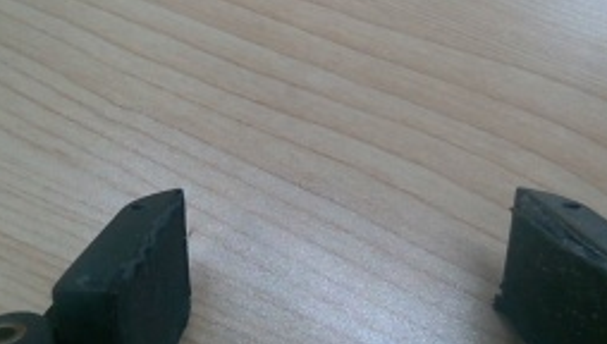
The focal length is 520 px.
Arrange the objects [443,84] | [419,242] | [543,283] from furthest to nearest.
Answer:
[443,84], [419,242], [543,283]

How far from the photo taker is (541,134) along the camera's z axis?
0.414 ft

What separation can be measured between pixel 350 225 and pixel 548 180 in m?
0.048

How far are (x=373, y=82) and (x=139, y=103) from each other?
60mm

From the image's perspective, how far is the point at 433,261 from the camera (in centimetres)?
10.8

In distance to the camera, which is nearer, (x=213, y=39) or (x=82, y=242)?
(x=82, y=242)

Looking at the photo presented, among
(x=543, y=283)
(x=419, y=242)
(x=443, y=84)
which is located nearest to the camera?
(x=543, y=283)

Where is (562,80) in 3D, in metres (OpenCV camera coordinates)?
(0.067, -0.024, 0.135)

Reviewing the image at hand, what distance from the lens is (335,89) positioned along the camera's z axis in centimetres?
13.4

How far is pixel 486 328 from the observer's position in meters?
0.101

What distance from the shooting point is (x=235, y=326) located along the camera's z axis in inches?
4.00

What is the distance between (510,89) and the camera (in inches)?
5.27

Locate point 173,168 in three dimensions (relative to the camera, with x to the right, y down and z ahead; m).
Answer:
(-0.030, -0.001, 0.122)

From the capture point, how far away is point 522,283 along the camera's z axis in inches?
3.31

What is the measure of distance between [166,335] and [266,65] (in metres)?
0.081

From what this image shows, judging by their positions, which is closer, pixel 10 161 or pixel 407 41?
pixel 10 161

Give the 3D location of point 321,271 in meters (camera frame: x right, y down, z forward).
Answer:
(0.004, 0.021, 0.108)

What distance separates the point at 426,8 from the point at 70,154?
10.4 cm

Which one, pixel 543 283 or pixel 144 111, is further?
pixel 144 111

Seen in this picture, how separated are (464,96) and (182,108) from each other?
0.234ft

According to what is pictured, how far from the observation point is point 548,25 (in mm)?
147

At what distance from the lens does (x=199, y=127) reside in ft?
0.420

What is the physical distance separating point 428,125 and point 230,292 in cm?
6.2
